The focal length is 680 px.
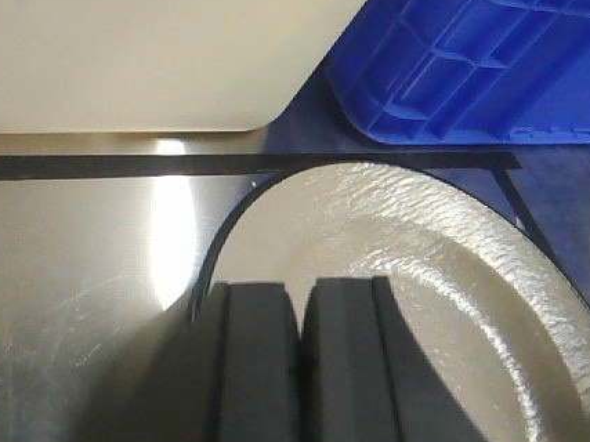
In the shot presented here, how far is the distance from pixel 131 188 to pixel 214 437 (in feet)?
0.982

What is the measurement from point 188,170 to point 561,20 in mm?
247

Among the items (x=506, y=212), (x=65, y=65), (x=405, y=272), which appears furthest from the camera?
(x=506, y=212)

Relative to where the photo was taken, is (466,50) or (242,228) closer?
(242,228)

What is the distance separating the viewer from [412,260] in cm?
35.7

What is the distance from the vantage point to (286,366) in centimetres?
9.7

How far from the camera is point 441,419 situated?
0.086m

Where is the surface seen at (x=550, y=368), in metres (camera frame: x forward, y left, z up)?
(0.357, -0.130, -0.074)

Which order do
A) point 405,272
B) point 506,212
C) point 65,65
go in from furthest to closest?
point 506,212 → point 405,272 → point 65,65

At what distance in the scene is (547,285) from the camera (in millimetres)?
368

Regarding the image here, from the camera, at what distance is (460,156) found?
522 mm

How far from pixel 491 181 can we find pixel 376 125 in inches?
4.43

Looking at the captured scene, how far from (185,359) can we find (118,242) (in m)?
0.262

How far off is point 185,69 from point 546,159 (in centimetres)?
35.4

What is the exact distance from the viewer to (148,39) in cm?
31.4

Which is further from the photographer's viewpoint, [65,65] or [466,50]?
[466,50]

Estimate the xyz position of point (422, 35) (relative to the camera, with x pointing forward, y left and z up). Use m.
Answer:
(0.402, -0.077, 0.112)

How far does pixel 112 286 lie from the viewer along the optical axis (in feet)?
1.084

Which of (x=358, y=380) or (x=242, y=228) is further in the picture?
(x=242, y=228)

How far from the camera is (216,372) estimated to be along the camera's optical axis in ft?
0.309

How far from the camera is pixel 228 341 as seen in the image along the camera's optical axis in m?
0.101

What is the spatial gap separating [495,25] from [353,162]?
5.25 inches

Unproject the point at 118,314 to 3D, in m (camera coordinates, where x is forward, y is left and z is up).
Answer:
(0.324, 0.082, -0.043)
